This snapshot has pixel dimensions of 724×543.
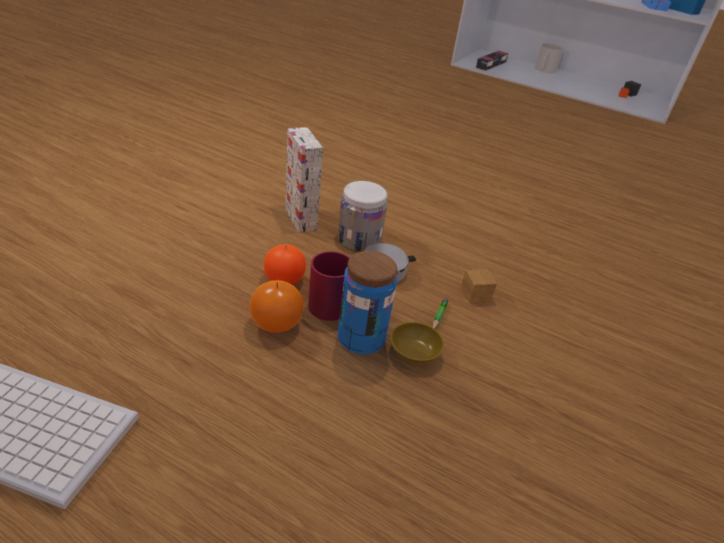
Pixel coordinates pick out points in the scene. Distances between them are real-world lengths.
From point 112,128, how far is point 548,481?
1.238m

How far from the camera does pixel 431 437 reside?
2.328 feet

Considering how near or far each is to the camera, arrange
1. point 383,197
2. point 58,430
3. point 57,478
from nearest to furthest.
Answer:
point 57,478 < point 58,430 < point 383,197

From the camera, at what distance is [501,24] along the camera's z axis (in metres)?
2.205

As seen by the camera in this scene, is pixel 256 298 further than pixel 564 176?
No

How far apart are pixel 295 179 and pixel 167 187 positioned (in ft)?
1.012

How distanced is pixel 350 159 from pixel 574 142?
711 mm

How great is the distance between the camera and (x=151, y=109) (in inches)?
56.59

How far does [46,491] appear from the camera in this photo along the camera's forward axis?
582mm

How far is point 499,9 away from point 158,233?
1.805 meters

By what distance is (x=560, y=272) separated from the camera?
1.045 metres

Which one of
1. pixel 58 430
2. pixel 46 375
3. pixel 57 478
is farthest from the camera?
pixel 46 375

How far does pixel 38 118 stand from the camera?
4.345 ft

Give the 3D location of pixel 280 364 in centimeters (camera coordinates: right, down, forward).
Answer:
(-11.9, 13.5, 78.1)

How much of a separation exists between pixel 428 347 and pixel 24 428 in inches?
21.51

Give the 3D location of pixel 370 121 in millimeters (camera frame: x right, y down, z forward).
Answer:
(25, -430, 1541)

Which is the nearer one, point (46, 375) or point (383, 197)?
point (46, 375)

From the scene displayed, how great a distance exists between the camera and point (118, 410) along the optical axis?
673 millimetres

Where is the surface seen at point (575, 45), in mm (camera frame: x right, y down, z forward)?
(837, -887, 2108)

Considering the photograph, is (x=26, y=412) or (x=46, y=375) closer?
(x=26, y=412)

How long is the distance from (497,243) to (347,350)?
45.0 centimetres

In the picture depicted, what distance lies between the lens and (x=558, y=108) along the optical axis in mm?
1818

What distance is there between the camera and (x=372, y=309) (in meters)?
0.753
